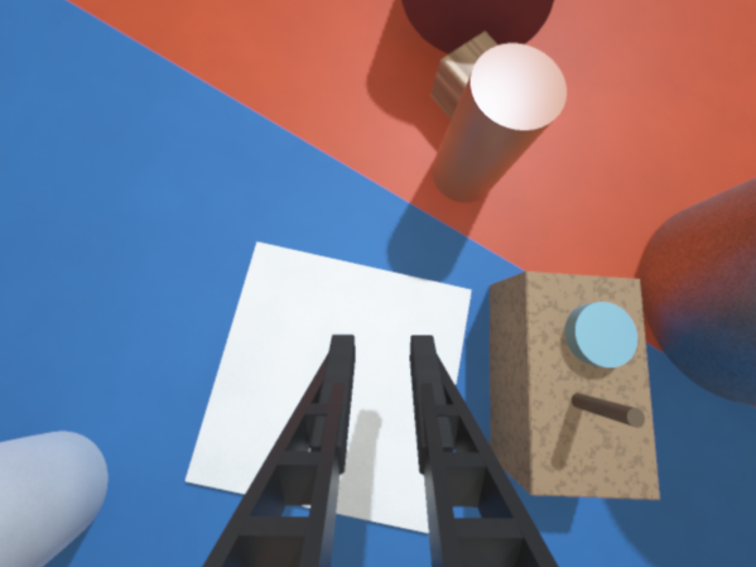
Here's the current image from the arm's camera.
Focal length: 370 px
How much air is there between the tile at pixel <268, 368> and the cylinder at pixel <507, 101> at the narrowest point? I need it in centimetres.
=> Approx. 4.0 cm
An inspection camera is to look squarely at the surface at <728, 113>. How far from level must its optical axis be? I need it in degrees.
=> Approx. 90 degrees
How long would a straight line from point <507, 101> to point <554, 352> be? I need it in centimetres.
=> Approx. 8.1 cm
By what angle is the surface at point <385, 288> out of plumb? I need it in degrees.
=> Approx. 90 degrees
